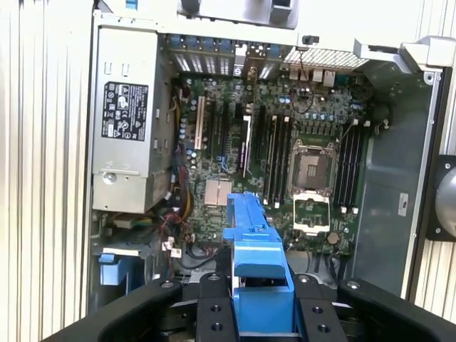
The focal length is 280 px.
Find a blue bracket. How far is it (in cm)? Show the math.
Location: (263, 309)
Opposite edges: (233, 267), (285, 259)
Span in the image = √((285 − 233)² + (267 − 259)²) = 53 px
Actual span ≈ 2.1 cm
Distance = focal length × actual span / span in the image = 280 × 2.1 / 53 = 11.1 cm
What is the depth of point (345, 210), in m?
0.481
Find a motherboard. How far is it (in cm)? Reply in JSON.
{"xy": [283, 139], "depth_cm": 47.7}
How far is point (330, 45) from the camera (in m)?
0.319
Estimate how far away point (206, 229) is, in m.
0.498
